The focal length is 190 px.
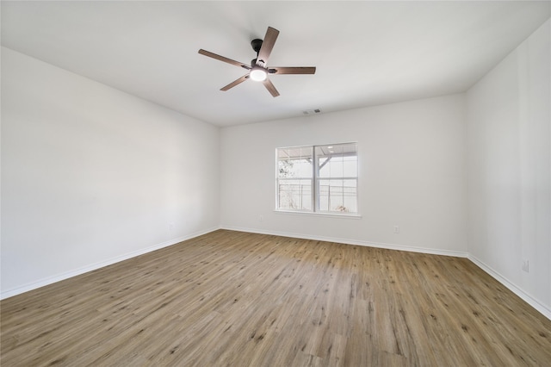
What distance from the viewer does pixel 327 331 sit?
166cm

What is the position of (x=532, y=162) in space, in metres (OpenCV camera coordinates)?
(2.70, -0.22, 2.04)

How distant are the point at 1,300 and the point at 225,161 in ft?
13.3

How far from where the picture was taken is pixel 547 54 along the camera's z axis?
1851 mm

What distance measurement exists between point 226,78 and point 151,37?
0.97 m

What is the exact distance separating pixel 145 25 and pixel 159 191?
9.11ft

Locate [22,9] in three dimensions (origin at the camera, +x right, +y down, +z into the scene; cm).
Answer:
(-221, -153, 170)

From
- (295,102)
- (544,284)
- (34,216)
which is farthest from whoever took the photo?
(295,102)

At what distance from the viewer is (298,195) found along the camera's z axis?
15.4ft

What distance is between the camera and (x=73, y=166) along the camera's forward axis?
268cm

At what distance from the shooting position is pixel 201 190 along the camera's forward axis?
4.79m

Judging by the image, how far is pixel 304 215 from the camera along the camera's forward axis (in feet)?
14.6

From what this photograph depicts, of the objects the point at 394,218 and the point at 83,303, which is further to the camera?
the point at 394,218

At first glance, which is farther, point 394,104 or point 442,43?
point 394,104

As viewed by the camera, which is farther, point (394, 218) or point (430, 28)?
point (394, 218)

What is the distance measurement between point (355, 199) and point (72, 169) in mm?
4732

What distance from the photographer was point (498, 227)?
2551 millimetres

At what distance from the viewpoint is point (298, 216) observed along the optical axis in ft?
14.8

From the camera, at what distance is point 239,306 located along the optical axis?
200 centimetres

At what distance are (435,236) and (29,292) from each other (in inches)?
229

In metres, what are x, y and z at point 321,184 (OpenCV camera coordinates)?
(1.05, 0.03, 4.44)

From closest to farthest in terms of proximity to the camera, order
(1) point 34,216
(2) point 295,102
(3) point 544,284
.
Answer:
(3) point 544,284
(1) point 34,216
(2) point 295,102

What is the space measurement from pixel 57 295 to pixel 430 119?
19.5 ft
